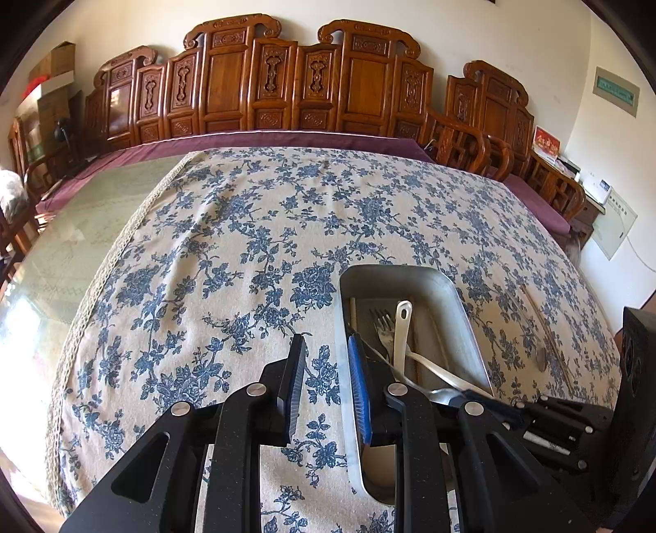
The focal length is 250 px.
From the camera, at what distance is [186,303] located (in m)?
0.253

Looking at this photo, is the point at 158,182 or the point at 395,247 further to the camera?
the point at 158,182

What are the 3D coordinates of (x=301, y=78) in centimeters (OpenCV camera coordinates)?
(-12.6, -97.1, 92.9)

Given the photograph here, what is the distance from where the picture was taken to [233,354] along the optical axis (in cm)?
22.2

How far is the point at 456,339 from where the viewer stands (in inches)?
8.83

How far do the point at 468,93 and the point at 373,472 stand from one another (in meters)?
1.620

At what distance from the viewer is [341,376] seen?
220 mm

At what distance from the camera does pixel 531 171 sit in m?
1.127

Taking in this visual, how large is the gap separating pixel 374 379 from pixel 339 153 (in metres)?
0.612

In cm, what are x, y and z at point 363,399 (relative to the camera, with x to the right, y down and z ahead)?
(1.2, 4.1, 7.9)

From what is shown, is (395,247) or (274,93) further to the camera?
(274,93)

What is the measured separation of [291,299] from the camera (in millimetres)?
274

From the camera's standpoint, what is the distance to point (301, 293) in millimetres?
281

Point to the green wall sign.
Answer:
(616, 91)

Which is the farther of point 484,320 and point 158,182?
point 158,182

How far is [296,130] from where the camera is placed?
3.551 ft

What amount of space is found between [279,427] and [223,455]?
0.072ft

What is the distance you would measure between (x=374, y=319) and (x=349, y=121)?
1.159 m
